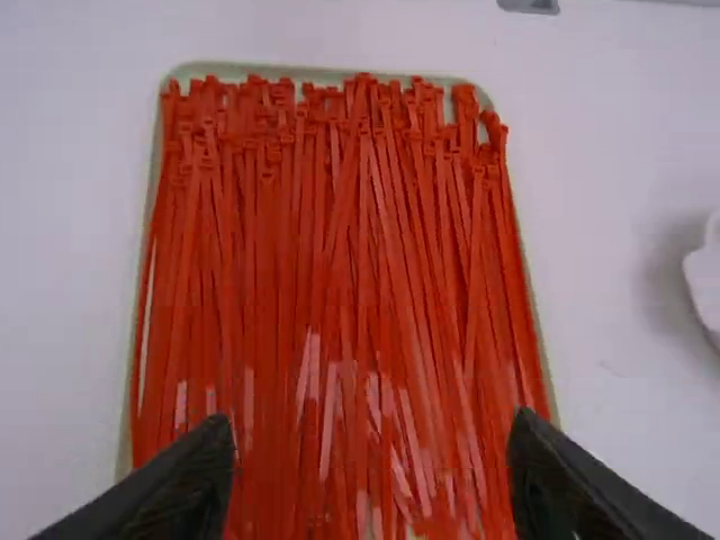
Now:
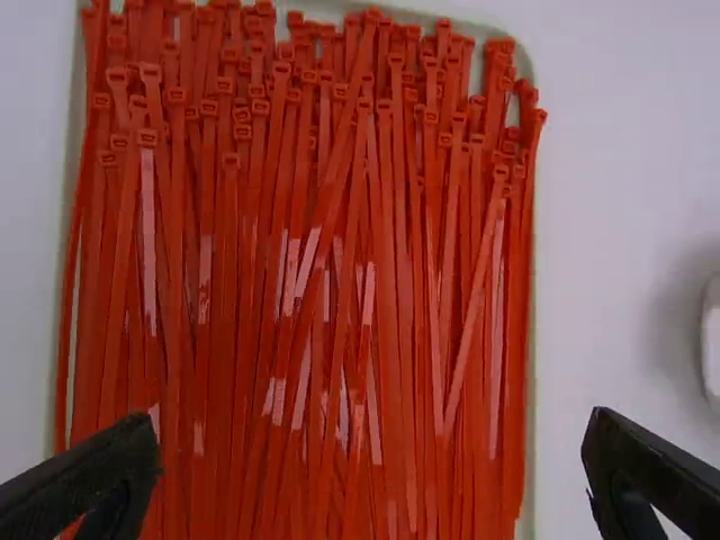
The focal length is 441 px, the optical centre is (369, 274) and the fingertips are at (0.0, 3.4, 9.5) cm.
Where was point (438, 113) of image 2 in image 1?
[421, 133]
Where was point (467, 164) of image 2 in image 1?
[450, 168]
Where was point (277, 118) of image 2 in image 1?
[299, 146]
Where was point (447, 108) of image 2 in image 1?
[428, 131]
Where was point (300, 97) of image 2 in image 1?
[316, 130]
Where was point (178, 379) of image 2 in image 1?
[230, 337]
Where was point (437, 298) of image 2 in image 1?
[441, 267]
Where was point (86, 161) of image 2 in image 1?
[162, 184]
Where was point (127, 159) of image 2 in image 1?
[191, 178]
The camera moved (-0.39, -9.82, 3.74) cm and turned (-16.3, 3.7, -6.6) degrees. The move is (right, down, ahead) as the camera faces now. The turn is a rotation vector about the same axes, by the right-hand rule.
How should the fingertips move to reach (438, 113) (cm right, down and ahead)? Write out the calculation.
In image 1: (421, 133)
Lens distortion: small
With the camera's turn undone = (421, 133) rotated by (16.3, -3.7, 6.6) degrees = (424, -15)
Parallax in y = -15 - 113 = -128 px
Pixels from centre = -15 - 274 = -289 px
Depth = (focal length * move down - pixels from centre * move ahead) / parallax = (441 * (-9.82) - (-289) * 3.74) / (-128) = (-4330.62 - (-1080.86)) / (-128) = -3249.76 / (-128) = 25.4 cm
Right of the camera = (x - centre x) * depth / focal length = (438 - 369) * 25.4 / 441 = 4.0 cm
Down from the camera = (y - centre y) * depth / focal length = (113 - 274) * 25.4 / 441 = -9.3 cm
From the fingertips = (right, down, depth) - fingertips = (4.0, -9.3, 25.4) - (0.0, 3.4, 9.5) = (4.0, -12.7, 15.9) cm
Between the fingers? no
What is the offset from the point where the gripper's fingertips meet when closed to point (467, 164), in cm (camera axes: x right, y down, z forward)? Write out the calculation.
In image 1: (450, 168)
Lens distortion: small
With the camera's turn undone = (450, 168) rotated by (16.3, -3.7, 6.6) degrees = (449, 34)
Parallax in y = 34 - 164 = -130 px
Pixels from centre = 34 - 274 = -240 px
Depth = (focal length * move down - pixels from centre * move ahead) / parallax = (441 * (-9.82) - (-240) * 3.74) / (-130) = (-4330.62 - (-897.6)) / (-130) = -3433.02 / (-130) = 26.4 cm
Right of the camera = (x - centre x) * depth / focal length = (467 - 369) * 26.4 / 441 = 5.9 cm
Down from the camera = (y - centre y) * depth / focal length = (164 - 274) * 26.4 / 441 = -6.6 cm
From the fingertips = (right, down, depth) - fingertips = (5.9, -6.6, 26.4) - (0.0, 3.4, 9.5) = (5.9, -10.0, 16.9) cm
Between the fingers? no
